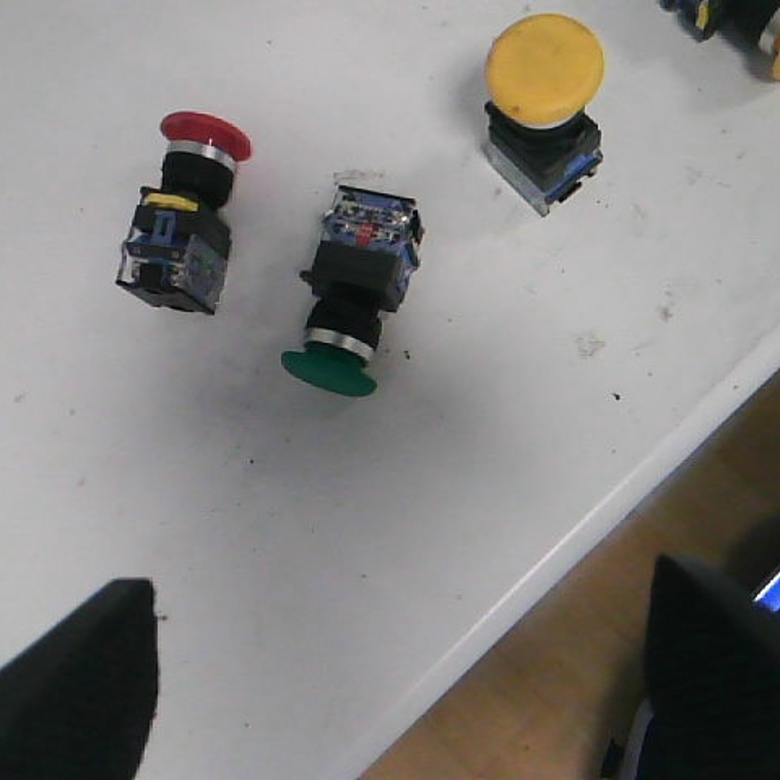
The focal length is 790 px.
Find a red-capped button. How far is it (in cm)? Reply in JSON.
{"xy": [186, 125], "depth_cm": 29.2}
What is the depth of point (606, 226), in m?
0.296
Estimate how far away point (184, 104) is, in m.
0.329
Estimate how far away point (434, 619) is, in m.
0.275
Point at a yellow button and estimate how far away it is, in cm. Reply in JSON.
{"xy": [543, 72], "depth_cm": 23.9}
